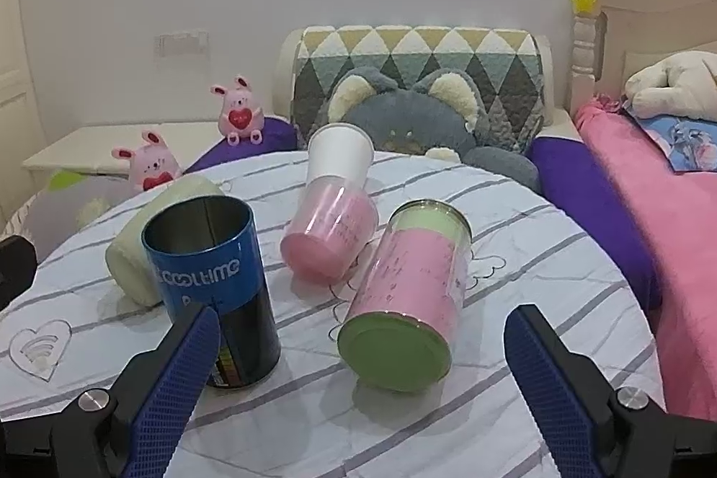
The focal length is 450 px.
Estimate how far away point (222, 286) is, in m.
0.220
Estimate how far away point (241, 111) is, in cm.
101.9
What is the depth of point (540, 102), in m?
1.038
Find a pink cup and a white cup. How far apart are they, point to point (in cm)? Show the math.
Pink cup: pixel (337, 216), depth: about 34.7 cm
White cup: pixel (341, 151), depth: about 44.7 cm
Offset in the image plane: about 6.0 cm
Depth offset = 44.7 - 34.7 = 10.0 cm
Total distance = sqrt(offset in the image plane^2 + depth offset^2) = sqrt(6.0^2 + 10.0^2) = 11.7 cm
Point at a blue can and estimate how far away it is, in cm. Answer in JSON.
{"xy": [189, 272], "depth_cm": 21.1}
